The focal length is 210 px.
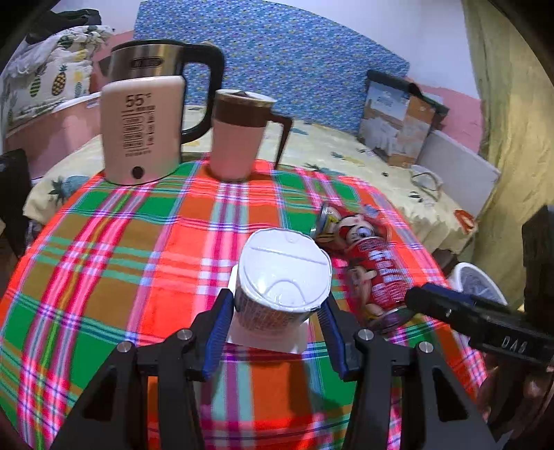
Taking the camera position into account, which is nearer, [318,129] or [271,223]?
[271,223]

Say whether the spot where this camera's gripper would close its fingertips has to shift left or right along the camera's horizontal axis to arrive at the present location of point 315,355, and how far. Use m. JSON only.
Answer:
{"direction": "right", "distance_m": 0.032}

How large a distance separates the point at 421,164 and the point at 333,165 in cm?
95.9

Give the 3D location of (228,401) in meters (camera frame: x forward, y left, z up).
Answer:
(0.106, 0.029, -0.104)

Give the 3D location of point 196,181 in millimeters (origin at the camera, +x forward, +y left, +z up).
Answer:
(292, 114, 84)

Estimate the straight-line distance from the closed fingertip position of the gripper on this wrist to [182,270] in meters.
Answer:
0.092

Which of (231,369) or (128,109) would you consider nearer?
(231,369)

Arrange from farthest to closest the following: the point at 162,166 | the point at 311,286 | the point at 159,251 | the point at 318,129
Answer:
the point at 318,129 → the point at 162,166 → the point at 159,251 → the point at 311,286

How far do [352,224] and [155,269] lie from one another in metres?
0.197

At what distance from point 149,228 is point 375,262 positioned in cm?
22.7

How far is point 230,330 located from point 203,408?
0.059 metres

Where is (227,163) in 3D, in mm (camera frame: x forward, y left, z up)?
(298, 69, 112)

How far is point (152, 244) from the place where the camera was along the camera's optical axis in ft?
0.611

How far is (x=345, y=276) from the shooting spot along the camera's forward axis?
0.216 m

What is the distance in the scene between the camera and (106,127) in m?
0.194

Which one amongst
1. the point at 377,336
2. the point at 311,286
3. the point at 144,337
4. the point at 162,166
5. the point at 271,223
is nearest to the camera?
the point at 377,336

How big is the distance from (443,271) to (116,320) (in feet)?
4.692

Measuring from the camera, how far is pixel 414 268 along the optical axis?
255mm

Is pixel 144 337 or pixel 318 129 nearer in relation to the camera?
pixel 144 337

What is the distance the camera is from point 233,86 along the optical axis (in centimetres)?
104.5

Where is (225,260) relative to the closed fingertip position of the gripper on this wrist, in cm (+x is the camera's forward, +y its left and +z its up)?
(6.6, 4.5, 1.5)

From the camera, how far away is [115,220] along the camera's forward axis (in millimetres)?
196

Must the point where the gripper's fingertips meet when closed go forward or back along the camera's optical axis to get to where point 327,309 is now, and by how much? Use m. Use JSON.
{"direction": "back", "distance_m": 0.035}

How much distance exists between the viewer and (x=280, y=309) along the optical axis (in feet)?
0.285

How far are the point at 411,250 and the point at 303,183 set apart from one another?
21.3 centimetres

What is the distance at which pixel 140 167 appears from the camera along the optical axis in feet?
0.819

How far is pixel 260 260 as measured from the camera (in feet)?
0.324
